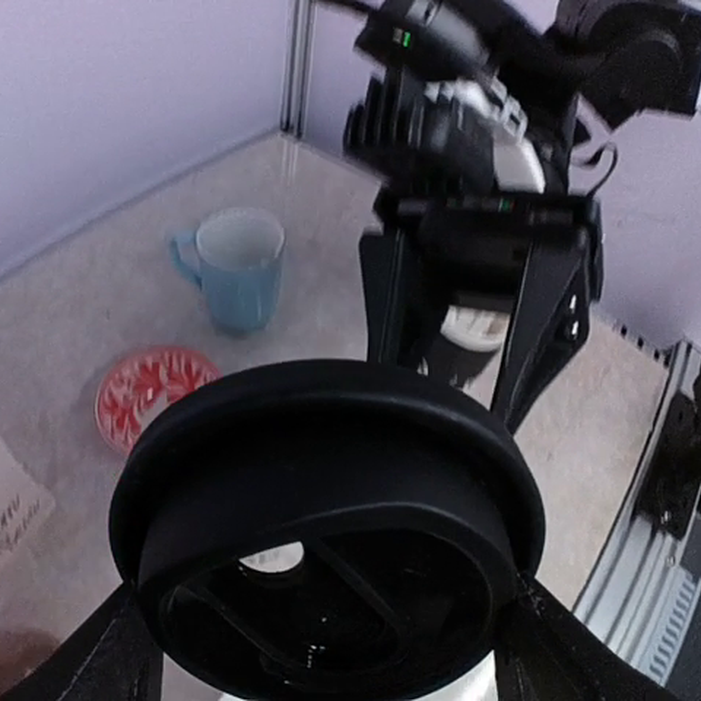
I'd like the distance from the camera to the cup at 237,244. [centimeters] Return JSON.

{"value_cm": 50.4}

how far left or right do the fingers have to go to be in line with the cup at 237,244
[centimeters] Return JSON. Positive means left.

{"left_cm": 8.0}

